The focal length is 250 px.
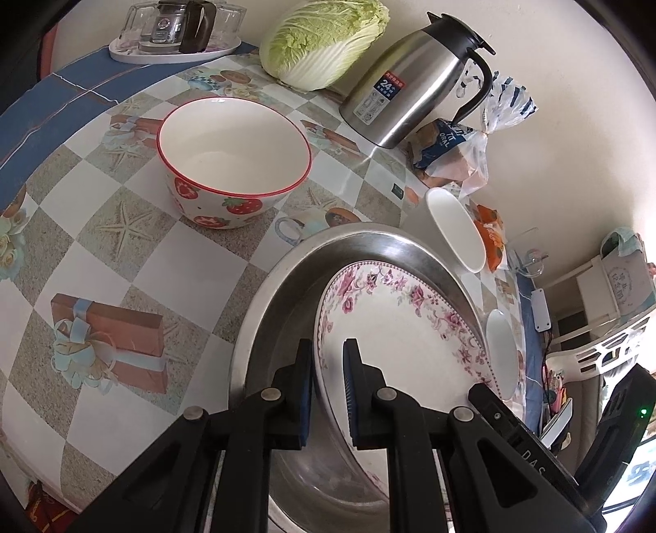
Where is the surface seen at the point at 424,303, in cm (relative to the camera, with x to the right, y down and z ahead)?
(7.5, 1.7, 18.3)

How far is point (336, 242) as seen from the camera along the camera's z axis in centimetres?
15.0

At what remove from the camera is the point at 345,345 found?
0.391 feet

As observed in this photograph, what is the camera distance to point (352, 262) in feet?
0.551

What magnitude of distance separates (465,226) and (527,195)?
38.9 centimetres

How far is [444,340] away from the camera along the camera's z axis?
0.186 m

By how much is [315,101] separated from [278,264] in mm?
360

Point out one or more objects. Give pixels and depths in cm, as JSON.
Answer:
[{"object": "pale grey bowl", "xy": [502, 351], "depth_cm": 27.1}, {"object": "large steel basin", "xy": [282, 311], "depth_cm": 12.7}, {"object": "strawberry bowl", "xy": [233, 164], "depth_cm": 20.6}, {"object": "white MAX bowl", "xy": [455, 229], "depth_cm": 30.3}]

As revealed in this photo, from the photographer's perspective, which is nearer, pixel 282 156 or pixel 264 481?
pixel 264 481

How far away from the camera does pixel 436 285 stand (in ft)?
0.680

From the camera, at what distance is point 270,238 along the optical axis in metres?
0.202

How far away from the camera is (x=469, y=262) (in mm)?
268

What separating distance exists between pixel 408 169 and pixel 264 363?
1.318 feet

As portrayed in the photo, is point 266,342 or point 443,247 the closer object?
point 266,342

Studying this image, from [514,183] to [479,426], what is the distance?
0.634 m

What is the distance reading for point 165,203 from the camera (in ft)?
0.533

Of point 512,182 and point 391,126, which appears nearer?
point 391,126

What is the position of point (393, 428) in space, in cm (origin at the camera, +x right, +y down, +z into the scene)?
(2.0, 4.4, 6.4)
